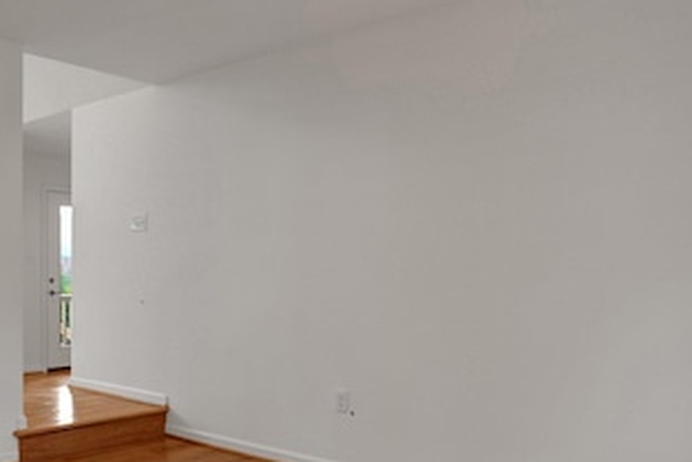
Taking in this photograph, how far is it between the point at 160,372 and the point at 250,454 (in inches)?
39.5

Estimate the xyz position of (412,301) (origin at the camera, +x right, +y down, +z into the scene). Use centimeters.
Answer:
(33, 39, 388)

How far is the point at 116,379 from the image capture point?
5249 mm

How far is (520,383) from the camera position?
3534 millimetres

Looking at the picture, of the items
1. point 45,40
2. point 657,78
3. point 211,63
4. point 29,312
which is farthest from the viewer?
point 29,312

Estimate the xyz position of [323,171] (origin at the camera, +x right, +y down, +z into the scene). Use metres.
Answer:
(-0.15, -0.35, 4.26)

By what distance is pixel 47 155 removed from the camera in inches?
289

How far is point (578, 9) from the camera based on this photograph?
351 centimetres

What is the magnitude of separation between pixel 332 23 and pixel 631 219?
1876mm

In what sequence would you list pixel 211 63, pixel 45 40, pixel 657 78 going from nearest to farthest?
1. pixel 657 78
2. pixel 45 40
3. pixel 211 63

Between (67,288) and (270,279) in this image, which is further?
(67,288)

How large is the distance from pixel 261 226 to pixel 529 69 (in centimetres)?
181

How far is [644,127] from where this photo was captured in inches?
130

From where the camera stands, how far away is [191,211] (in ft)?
16.0

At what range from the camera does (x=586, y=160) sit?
3440 millimetres

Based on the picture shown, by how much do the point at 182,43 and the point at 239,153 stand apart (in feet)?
2.65

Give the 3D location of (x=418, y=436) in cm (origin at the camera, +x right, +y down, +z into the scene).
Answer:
(37, 110, 381)

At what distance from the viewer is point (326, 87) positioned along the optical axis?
14.1ft

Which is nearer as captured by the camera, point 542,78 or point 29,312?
point 542,78

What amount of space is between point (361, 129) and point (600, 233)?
1402 mm

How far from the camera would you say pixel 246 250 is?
4.56 meters

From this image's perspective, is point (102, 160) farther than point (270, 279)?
Yes

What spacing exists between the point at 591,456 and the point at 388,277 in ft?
4.26
